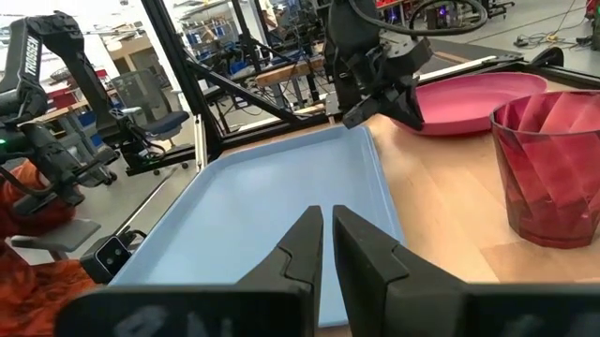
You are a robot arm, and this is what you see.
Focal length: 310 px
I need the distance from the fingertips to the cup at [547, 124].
26.9 centimetres
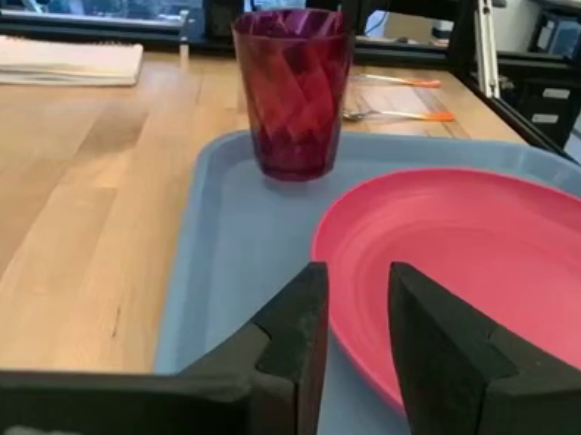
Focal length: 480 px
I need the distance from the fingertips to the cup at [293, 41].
23.5 centimetres
